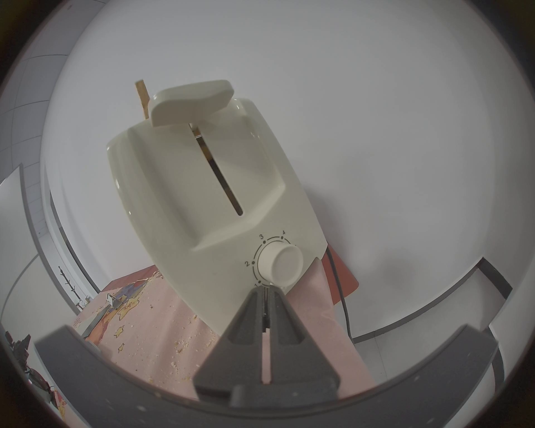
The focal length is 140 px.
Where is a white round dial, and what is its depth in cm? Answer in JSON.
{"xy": [278, 263], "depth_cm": 8.1}
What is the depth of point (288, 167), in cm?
11.3
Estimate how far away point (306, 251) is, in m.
0.115
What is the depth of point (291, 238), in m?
0.107
